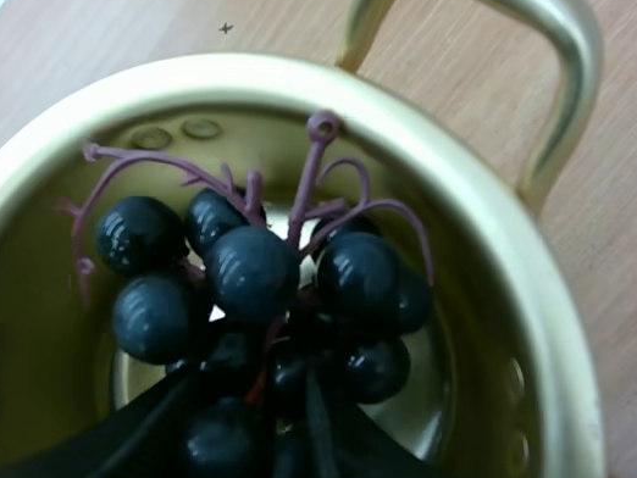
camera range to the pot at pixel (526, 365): 9 centimeters
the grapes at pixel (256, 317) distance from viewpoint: 10 centimeters
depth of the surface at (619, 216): 15 centimeters
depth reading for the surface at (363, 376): 11 centimeters
